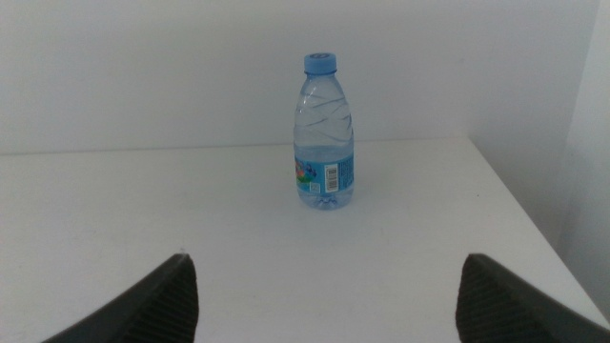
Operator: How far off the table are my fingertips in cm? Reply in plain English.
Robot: I'd estimate 17.5 centimetres.
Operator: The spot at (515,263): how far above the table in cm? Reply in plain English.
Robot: It's 0.0 centimetres up.
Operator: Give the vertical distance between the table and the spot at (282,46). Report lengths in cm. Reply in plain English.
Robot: It's 14.5 centimetres up.
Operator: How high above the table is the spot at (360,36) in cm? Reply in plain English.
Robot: It's 15.3 centimetres up.
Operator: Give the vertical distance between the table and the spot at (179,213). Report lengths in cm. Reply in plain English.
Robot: Its height is 0.0 centimetres.
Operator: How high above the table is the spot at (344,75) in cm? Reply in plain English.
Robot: Its height is 10.3 centimetres.
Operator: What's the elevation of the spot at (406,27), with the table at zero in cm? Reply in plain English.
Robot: Its height is 16.3 centimetres.
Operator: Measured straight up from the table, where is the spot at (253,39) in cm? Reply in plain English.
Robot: It's 15.6 centimetres up.
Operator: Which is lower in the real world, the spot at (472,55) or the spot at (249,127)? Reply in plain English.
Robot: It's the spot at (249,127).
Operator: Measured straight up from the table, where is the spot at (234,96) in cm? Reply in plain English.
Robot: Its height is 7.7 centimetres.
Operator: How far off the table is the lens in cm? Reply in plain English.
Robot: The camera is at 25.7 centimetres.
